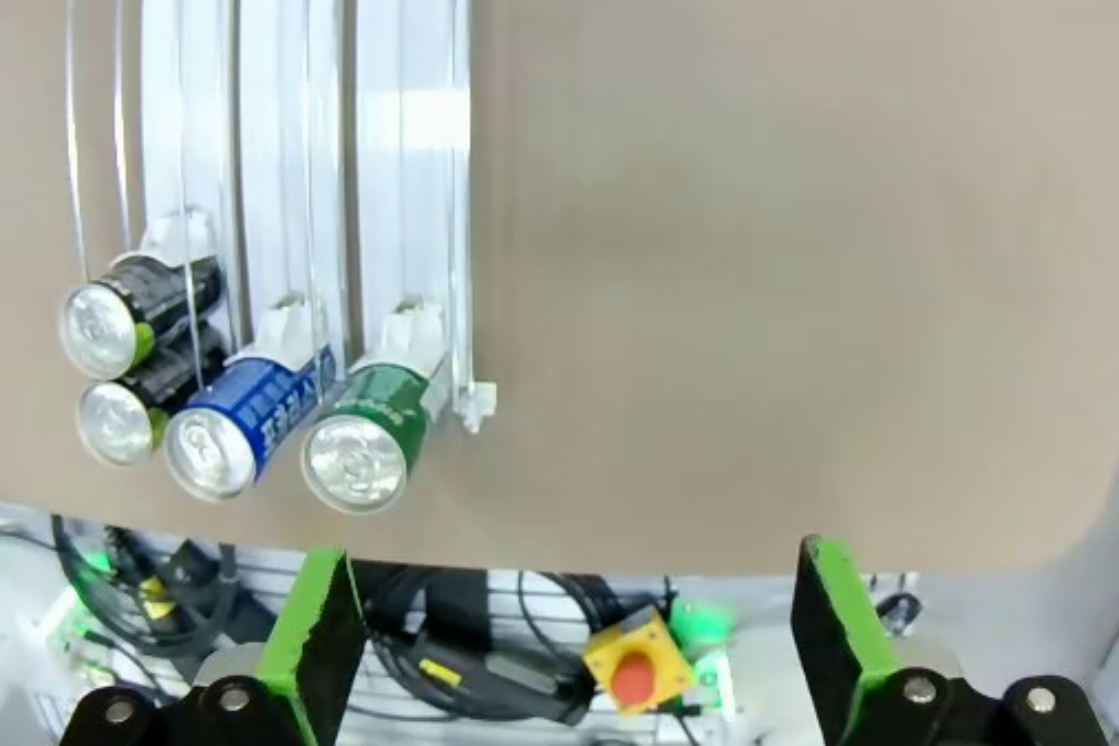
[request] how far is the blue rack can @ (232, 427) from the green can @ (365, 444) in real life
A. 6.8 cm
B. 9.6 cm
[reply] A
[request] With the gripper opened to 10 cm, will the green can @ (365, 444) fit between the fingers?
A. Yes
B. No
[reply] A
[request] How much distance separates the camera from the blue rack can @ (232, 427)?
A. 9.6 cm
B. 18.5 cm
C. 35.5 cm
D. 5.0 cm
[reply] C
